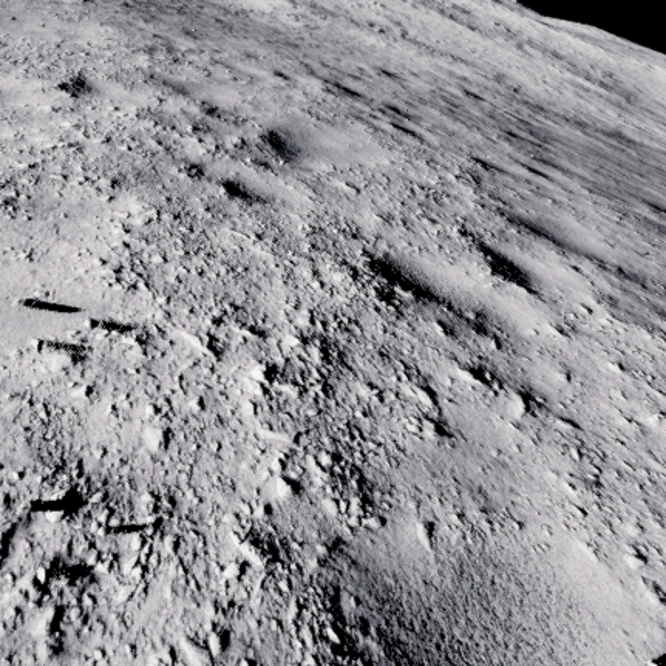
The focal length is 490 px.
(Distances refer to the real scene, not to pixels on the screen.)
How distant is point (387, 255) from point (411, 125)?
4.75 metres

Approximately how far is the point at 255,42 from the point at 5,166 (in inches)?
356

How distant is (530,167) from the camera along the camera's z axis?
23.8ft

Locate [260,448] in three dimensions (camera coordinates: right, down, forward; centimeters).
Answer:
(-26, 41, 175)

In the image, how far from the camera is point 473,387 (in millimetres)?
2414

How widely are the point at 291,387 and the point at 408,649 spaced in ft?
3.29

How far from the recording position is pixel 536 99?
18.5 meters

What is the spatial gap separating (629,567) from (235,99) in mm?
5534

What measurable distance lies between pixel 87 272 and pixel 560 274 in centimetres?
332

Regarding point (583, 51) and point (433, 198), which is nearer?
point (433, 198)

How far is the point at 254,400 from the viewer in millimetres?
1926

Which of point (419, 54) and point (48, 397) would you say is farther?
point (419, 54)

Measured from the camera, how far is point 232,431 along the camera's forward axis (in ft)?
5.83

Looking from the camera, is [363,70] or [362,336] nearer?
[362,336]

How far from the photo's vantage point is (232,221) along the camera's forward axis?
3.10m

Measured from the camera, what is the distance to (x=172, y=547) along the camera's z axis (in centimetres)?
139

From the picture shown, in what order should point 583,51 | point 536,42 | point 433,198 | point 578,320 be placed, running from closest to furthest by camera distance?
point 578,320 → point 433,198 → point 536,42 → point 583,51

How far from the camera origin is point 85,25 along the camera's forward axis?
6.67m

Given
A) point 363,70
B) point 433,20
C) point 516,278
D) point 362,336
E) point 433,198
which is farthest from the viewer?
point 433,20

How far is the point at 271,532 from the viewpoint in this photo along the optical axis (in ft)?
4.97

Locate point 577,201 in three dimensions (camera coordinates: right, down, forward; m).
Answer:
(2.91, -1.58, 6.12)

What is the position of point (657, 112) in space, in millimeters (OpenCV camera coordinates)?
(16951, -11648, 26961)

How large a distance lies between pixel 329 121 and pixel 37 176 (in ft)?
12.7
